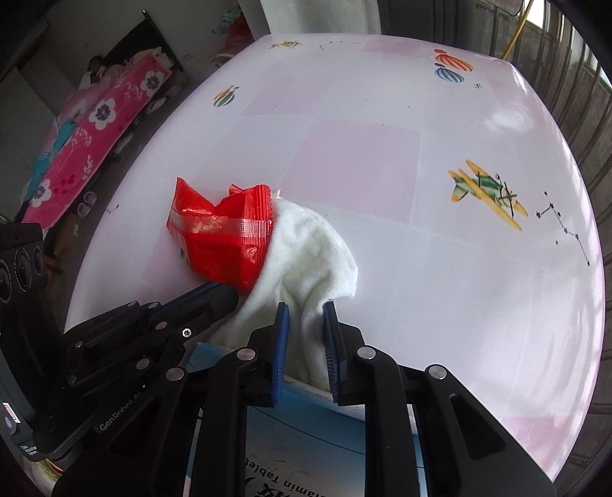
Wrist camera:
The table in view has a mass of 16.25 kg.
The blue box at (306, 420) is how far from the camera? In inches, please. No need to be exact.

roughly 4 inches

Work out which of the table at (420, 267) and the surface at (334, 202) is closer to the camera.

the table at (420, 267)

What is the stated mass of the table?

The stated mass of the table is 16.25 kg.

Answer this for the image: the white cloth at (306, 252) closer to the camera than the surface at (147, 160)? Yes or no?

yes

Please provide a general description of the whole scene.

A black gripper reaches over a pale table surface decorated with pink squares and small colourful prints, on which a few objects lie close together. A bed with a bright pink floral cover is visible in the background at the upper left, and a row of upright bars runs along the right side.

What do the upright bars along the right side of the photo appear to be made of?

The upright bars appear to be made of metal.

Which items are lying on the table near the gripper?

Red wrapper, white cloth, blue printed object

